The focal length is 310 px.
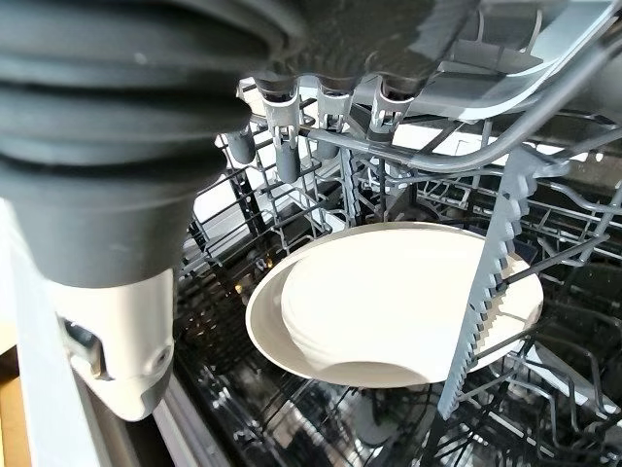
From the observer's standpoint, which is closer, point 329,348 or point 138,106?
point 138,106

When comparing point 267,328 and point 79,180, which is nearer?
point 79,180

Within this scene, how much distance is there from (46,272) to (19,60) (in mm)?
35

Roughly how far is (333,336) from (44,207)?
0.860 feet

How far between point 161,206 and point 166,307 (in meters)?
0.031

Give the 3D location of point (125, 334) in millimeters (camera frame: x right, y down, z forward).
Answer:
(-38, 19, 68)

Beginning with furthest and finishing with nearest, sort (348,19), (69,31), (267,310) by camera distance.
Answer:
(267,310)
(348,19)
(69,31)

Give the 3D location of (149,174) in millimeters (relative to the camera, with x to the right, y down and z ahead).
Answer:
(-23, -11, 47)

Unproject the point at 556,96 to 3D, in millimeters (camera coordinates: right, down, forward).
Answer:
(67, -39, 79)

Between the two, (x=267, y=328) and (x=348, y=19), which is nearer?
(x=348, y=19)

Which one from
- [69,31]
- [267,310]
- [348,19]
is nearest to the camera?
[69,31]

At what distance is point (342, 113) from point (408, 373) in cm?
25.0

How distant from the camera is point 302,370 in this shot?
280 millimetres

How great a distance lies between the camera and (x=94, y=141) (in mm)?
44

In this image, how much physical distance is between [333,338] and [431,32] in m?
0.246

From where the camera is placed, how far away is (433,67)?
0.098 m

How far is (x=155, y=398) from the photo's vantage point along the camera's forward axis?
86mm

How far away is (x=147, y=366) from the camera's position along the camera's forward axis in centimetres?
7.6

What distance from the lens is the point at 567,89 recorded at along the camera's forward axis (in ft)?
0.253

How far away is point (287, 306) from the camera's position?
257 millimetres

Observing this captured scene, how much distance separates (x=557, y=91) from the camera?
0.257ft

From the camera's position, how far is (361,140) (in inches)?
5.85
